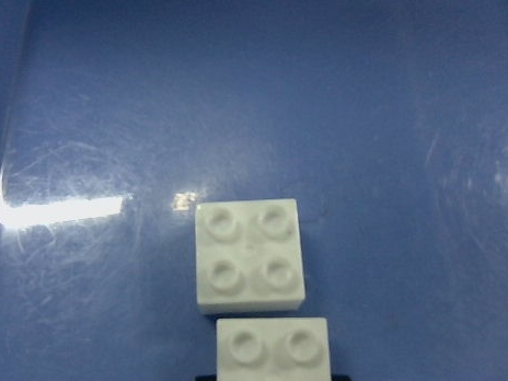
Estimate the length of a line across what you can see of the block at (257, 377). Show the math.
Physical size ≈ 3.2 cm
Edge pixels: (217, 378), (329, 377)
Size in pixels = √((329 - 217)² + (378 - 377)²) = 112 px
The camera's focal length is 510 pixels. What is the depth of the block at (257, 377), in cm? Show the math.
Depth = focal length × physical size / size in pixels = 510 × 3.2 / 112 = 14.6 cm
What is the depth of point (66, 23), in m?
0.204
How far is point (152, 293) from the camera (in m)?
0.167
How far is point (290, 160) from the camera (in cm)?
18.4
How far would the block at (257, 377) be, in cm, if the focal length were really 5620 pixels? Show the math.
Depth = focal length × physical size / size in pixels = 5620 × 3.2 / 112 = 160.6 cm
